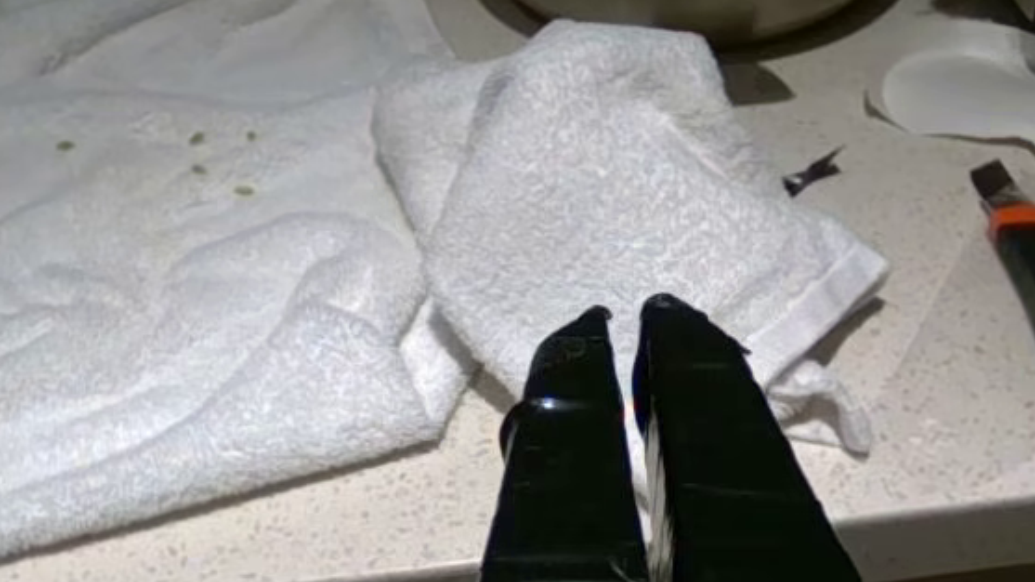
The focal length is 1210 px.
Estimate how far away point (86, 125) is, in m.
0.56
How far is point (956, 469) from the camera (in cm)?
42.0
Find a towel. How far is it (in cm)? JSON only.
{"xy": [589, 192], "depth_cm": 43.0}
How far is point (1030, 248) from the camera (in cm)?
47.7
